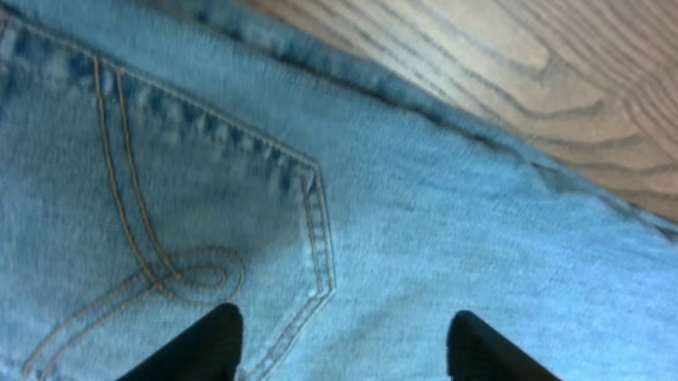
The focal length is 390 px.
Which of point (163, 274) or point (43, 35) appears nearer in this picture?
point (43, 35)

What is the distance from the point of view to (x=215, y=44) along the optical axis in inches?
5.86

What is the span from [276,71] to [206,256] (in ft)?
0.281

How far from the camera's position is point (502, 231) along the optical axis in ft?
0.652

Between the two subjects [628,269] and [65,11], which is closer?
[65,11]

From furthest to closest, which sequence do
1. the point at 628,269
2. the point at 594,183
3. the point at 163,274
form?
the point at 628,269 → the point at 594,183 → the point at 163,274

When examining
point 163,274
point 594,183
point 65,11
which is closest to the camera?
point 65,11

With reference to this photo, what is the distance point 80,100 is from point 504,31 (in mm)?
174

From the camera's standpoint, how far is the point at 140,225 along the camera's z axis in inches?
6.50

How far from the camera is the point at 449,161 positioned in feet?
0.587

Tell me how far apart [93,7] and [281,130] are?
79 millimetres

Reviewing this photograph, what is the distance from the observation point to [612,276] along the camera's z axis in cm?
22.1

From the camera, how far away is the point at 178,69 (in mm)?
150

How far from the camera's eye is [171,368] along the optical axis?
0.065m

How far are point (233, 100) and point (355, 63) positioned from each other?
0.053 metres

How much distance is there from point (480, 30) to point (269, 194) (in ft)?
0.376

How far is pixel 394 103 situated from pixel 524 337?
0.165 meters

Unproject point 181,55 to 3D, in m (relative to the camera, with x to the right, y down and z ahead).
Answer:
(-0.060, -0.052, 0.149)

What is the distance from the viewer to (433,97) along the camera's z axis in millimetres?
172

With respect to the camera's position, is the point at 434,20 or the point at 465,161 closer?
the point at 434,20

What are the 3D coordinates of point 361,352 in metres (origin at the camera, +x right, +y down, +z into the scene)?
(0.012, 0.084, 0.202)

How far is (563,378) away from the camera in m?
0.250

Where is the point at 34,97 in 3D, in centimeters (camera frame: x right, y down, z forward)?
(-11.5, -3.5, 14.7)
